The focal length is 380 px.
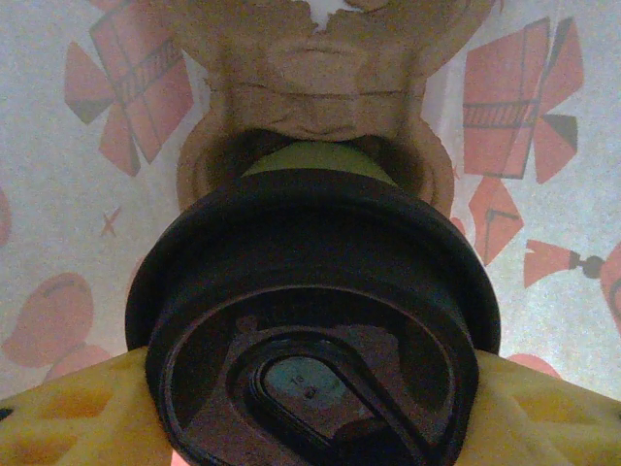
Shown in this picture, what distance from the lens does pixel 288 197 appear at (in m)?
0.07

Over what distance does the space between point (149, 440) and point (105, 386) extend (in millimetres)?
17

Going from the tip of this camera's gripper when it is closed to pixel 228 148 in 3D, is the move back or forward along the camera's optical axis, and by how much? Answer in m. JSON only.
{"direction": "forward", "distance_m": 0.033}

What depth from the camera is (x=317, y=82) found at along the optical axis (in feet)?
0.37

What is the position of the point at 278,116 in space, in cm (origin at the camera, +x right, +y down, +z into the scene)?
(-0.9, -3.6, 11.8)

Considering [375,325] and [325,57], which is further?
[325,57]

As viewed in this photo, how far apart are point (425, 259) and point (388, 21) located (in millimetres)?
76

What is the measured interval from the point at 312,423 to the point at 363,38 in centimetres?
10.3

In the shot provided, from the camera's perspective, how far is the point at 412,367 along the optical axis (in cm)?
7.4

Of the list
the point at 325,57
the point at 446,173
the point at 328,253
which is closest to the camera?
the point at 328,253

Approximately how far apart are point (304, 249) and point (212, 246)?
0.02 m

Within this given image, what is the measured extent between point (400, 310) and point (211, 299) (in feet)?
0.11

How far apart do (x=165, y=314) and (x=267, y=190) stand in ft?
0.10

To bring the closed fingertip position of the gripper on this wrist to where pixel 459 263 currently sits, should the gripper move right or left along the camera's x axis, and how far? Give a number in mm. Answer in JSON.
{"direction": "right", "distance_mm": 30}

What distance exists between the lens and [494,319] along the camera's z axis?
0.279ft

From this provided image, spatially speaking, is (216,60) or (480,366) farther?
(216,60)

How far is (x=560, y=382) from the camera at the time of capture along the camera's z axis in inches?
2.93

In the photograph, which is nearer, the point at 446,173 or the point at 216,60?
the point at 216,60

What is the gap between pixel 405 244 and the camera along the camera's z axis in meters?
0.08

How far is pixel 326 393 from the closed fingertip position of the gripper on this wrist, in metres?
0.01

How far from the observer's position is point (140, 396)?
75 millimetres

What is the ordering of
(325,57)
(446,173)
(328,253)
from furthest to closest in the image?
(446,173) → (325,57) → (328,253)

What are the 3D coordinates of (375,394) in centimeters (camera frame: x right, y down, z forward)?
(1.4, 3.3, 7.7)

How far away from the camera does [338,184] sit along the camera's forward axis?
75 mm

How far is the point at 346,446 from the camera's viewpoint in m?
0.09

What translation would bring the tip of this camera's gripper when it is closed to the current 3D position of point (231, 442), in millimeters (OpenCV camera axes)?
(-19, 13, -10)

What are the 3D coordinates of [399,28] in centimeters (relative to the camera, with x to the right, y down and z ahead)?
(2.7, -6.0, 11.2)
